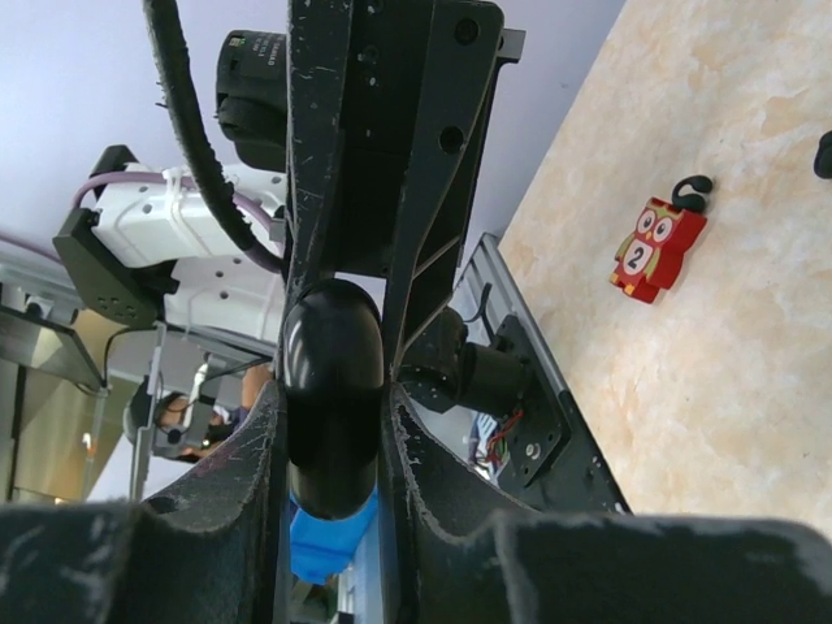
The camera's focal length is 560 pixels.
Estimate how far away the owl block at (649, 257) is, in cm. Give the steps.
Real size ≈ 6.6 cm
Endpoints: (630, 295), (676, 209)
Apparent size = √((676 - 630)² + (295 - 209)²) = 98 px
Distance = focal length · real size / apparent size = 560 · 6.6 / 98 = 37.7 cm
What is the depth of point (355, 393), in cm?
12.9
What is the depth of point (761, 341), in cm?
31.0
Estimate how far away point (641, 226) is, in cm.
41.6
